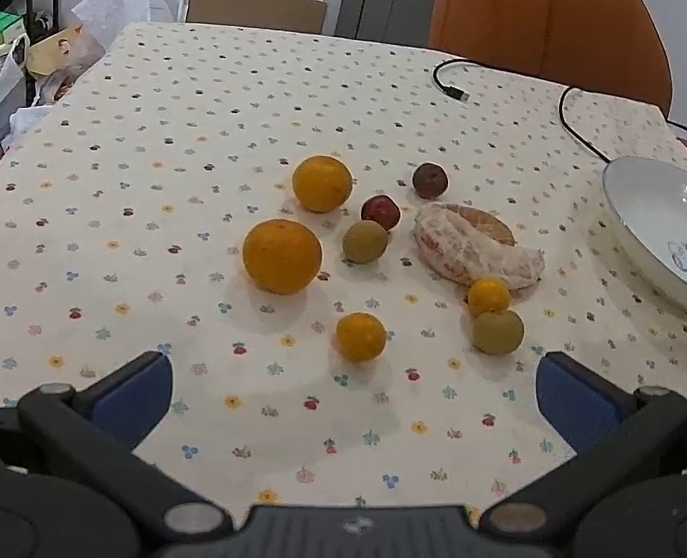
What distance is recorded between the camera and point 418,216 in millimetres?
353

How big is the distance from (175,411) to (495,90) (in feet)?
1.65

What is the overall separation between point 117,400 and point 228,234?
233 millimetres

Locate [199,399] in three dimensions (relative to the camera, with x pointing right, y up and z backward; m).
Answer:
(-0.067, -0.057, -0.250)

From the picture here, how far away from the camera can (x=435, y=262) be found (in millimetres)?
338

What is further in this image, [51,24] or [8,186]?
[51,24]

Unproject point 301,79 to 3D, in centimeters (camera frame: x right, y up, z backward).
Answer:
(-4.2, 19.2, -50.9)

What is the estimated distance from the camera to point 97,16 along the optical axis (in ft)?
4.65

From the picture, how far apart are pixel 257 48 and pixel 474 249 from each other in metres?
0.35

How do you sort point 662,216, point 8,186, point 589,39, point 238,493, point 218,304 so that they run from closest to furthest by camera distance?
point 238,493 < point 218,304 < point 8,186 < point 662,216 < point 589,39

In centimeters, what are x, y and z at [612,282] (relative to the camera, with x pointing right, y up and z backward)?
(19.8, -0.6, -37.5)

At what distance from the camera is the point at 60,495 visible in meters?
0.06

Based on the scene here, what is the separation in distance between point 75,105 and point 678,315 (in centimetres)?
50.7

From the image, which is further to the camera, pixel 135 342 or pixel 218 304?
pixel 218 304

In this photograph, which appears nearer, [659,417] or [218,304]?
[659,417]

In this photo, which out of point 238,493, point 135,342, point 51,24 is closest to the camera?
point 238,493

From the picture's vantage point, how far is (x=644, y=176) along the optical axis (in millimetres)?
448

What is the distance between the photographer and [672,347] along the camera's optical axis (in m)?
0.34

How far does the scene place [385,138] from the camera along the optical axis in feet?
1.50

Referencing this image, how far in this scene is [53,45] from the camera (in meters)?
1.48

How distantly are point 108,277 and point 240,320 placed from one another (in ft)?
0.26

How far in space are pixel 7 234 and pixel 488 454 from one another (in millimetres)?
298

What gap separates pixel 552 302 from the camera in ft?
1.12
